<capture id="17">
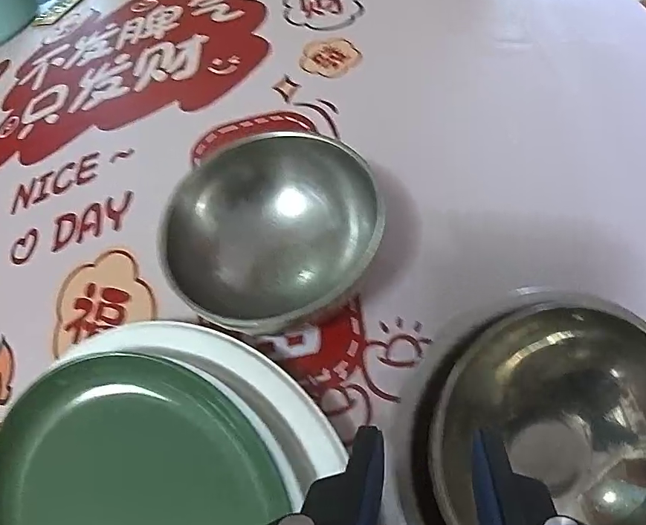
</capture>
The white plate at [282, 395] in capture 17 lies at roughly 21.4 cm from the camera.
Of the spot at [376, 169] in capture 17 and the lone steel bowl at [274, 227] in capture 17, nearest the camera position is the lone steel bowl at [274, 227] in capture 17.
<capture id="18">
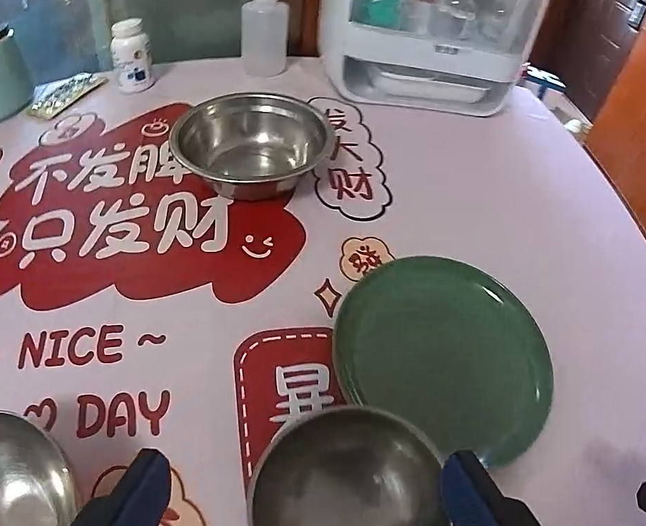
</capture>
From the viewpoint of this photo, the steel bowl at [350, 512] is 20.7 cm away.
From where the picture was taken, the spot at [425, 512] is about 20.0 cm away.
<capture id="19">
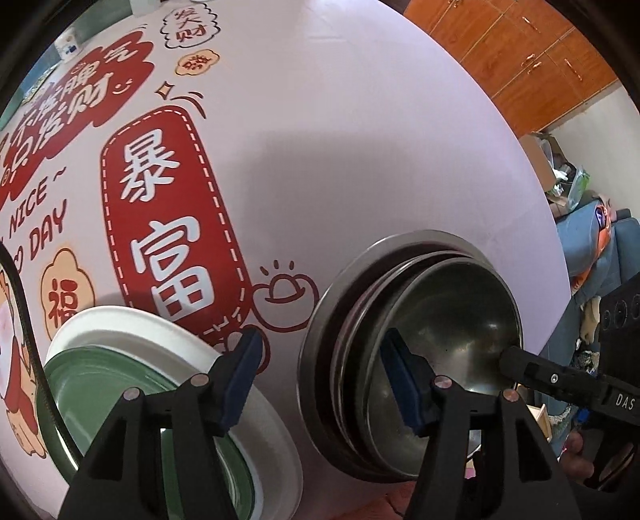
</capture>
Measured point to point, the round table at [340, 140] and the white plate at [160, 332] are 19.0 cm apart.
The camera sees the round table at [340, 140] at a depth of 18.0 cm.
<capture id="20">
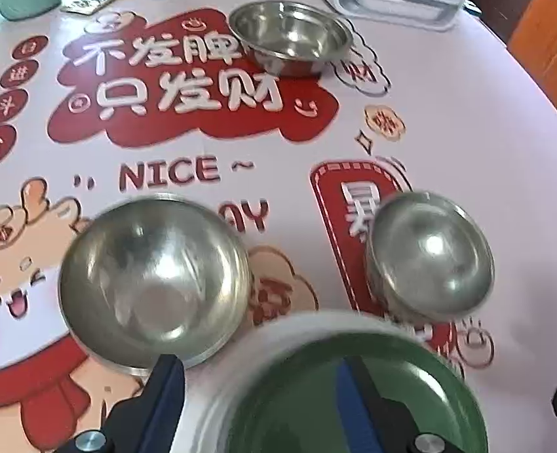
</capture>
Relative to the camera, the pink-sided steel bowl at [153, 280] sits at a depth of 26.6 cm.
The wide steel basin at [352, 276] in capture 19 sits 11.1 cm from the camera.
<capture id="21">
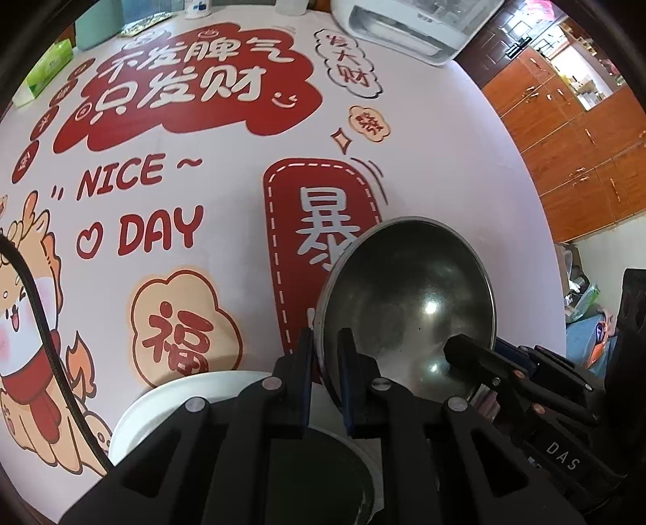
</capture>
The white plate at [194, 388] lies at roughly 12.0 cm from the camera.
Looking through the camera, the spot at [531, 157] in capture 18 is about 52.2 cm away.
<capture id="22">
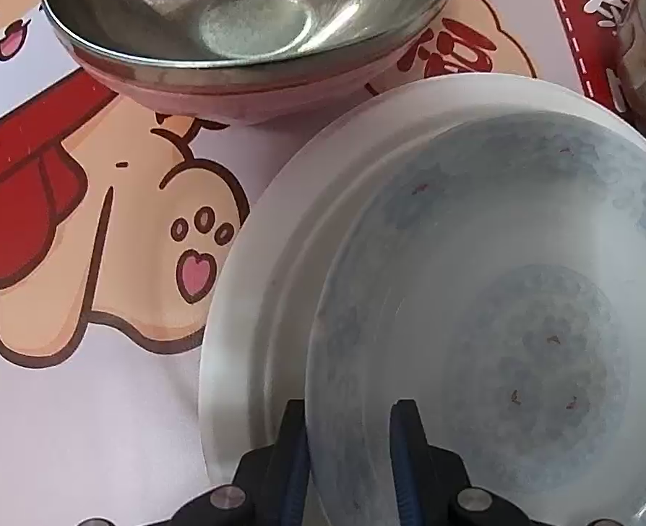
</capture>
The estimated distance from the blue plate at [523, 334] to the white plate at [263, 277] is 8.9 cm.
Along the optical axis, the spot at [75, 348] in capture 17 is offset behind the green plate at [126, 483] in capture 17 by 4.3 cm.
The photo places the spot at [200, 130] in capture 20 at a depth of 39.8 cm.
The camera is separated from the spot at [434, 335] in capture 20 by 31.4 cm.
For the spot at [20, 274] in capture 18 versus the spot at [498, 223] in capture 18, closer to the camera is the spot at [20, 274] in capture 18.
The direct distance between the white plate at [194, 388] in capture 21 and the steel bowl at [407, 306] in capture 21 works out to 13.5 cm.
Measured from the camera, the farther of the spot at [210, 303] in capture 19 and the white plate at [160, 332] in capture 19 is the spot at [210, 303] in capture 19.
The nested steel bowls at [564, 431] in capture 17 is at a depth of 16.9 cm.
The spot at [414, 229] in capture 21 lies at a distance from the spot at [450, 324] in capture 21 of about 6.3 cm.
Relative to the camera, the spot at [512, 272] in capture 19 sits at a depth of 20.2 cm.
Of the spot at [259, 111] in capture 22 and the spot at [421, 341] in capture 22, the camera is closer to the spot at [259, 111] in capture 22.
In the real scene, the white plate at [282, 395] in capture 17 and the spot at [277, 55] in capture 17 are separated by 29.6 cm, point to point.
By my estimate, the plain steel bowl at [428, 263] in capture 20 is 31.1 cm from the camera.
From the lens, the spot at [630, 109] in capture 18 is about 156.3 cm away.
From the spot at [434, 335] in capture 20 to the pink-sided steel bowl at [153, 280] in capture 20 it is 23.1 cm.
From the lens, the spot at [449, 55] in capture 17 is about 35.9 cm away.
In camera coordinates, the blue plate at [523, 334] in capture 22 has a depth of 13.9 cm.
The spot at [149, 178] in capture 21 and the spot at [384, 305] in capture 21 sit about 19.9 cm from each other.
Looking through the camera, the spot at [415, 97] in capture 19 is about 21.0 cm away.
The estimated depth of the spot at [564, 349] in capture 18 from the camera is 33.6 cm.
